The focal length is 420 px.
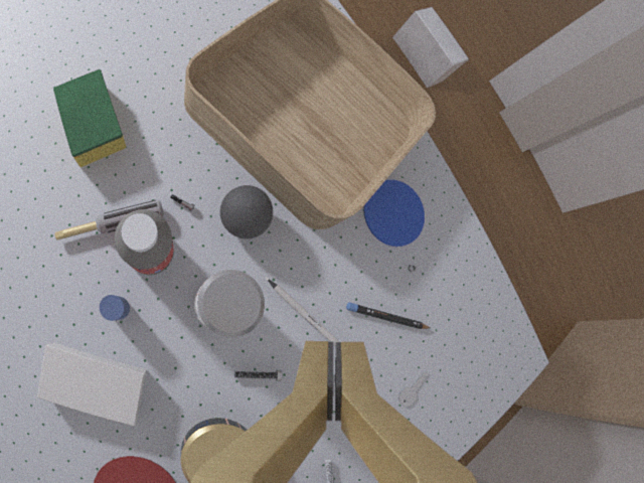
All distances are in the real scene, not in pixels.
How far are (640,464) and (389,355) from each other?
115.1cm

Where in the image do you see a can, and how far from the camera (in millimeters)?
(229, 303), 312 millimeters

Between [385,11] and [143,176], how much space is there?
5.581 feet

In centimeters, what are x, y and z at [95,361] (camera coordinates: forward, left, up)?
(35.8, 22.3, -11.8)

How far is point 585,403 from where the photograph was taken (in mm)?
1274

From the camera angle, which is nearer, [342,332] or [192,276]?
[192,276]

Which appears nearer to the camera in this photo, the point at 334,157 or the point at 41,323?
the point at 41,323

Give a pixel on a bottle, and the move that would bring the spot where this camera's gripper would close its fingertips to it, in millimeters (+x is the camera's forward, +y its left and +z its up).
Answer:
(145, 242), offset (184, 148, 39)

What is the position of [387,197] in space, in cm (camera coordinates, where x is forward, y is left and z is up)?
(52.1, -8.3, 5.5)

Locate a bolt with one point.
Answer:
(259, 374)

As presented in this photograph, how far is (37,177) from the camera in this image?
1.282ft

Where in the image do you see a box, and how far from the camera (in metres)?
(92, 383), 0.353 metres

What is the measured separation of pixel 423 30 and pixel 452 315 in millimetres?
1417

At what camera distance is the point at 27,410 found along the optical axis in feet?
1.142

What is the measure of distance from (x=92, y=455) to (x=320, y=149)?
17.50 inches

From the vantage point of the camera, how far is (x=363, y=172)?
0.516 meters

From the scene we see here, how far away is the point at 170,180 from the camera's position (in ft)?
1.448

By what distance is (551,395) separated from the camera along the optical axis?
1.449 meters

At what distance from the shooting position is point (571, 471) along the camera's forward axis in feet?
3.604

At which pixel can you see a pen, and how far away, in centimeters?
(303, 312), 45.9 centimeters

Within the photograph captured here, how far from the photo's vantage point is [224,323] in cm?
30.8

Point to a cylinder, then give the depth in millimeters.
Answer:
(114, 307), 361 millimeters
